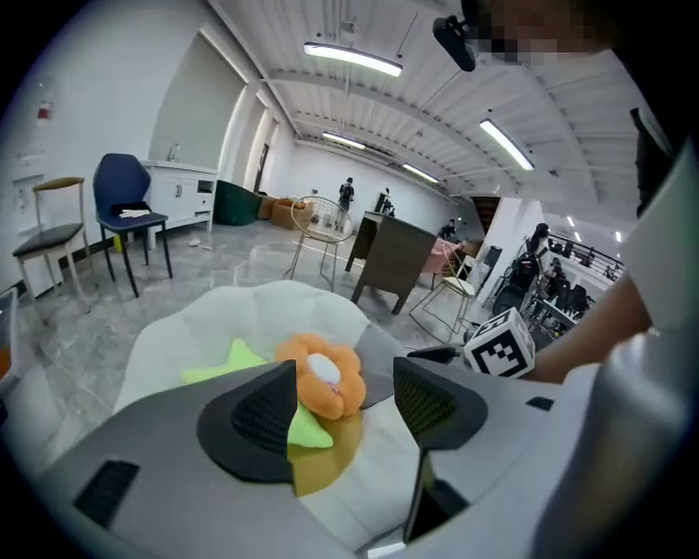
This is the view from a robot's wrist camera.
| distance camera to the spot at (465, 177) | 139.5 inches |
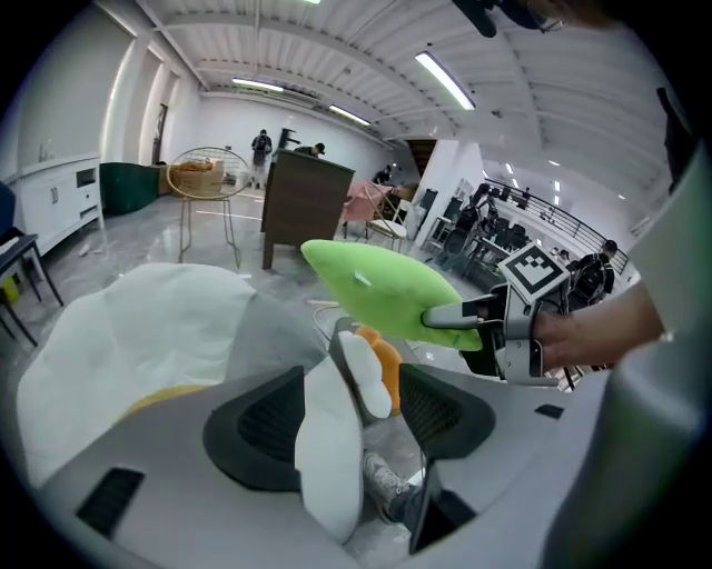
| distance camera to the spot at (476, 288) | 96.3 inches |
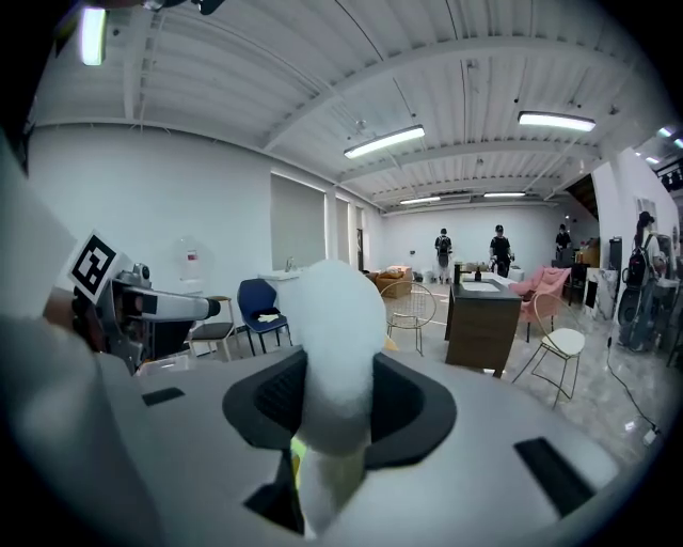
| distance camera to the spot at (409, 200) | 173.3 inches |
